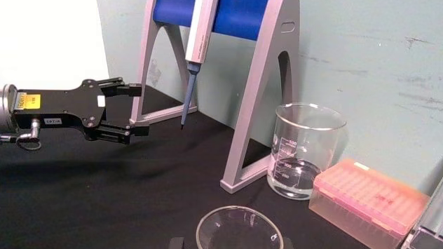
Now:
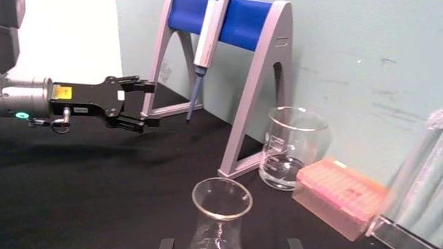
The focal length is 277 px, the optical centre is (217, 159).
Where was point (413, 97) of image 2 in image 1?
out of view
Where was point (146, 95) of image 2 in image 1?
[134, 98]
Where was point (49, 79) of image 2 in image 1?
[11, 86]
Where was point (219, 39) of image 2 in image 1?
[213, 29]
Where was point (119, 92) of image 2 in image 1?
[99, 97]
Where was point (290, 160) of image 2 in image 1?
[302, 164]
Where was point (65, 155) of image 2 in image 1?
[42, 174]
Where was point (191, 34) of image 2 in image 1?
[180, 28]
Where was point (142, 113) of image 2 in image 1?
[131, 119]
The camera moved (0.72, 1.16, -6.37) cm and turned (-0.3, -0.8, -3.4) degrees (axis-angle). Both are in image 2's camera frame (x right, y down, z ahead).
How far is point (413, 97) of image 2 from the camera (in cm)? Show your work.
Match in image 1: out of view, so can't triangulate
Depth ≈ 35.8 cm
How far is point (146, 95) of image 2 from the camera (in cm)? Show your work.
Match in image 1: (134, 98)
Lens distortion: small
Corrected for the turn = (134, 98) rotated by (0.3, 0.8, 3.4) degrees = (142, 92)
Shift in x = 142 - 146 = -4 px, too small to triangulate
Depth ≈ 62.3 cm
